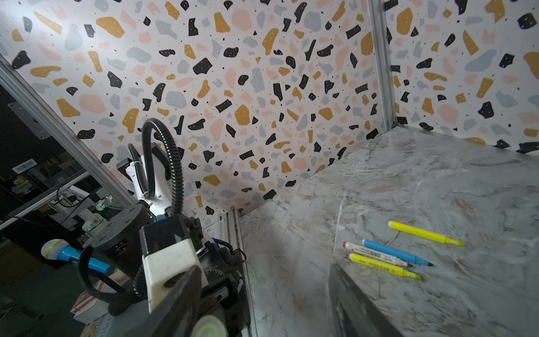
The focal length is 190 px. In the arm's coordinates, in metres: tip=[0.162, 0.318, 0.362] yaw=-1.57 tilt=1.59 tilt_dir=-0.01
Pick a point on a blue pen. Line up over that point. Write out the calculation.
Blue pen: at (408, 257)
Spot straight below the gripper: below the image
Offset right in the image ≈ 0.177 m
Offset up in the image ≈ 0.194 m
Image right, in the arm's axes = (cos(yaw), sin(yaw)) = (cos(-1.57), sin(-1.57)) = (0.001, -1.000)
Image up, in the arm's axes = (-sin(yaw), cos(yaw)) = (1.000, 0.001)
Move = offset right × image right + offset up × image up = 0.177 × (0.001, -1.000) + 0.194 × (1.000, 0.001) = (0.194, -0.177) m
Target = tip + move = (0.162, 0.318) + (0.194, -0.177) = (0.356, 0.141) m
Length of the move = √(0.194² + (-0.177)²) = 0.263 m
Lined up before the move (within 0.02 m)? 0.263 ≥ 0.02, so no
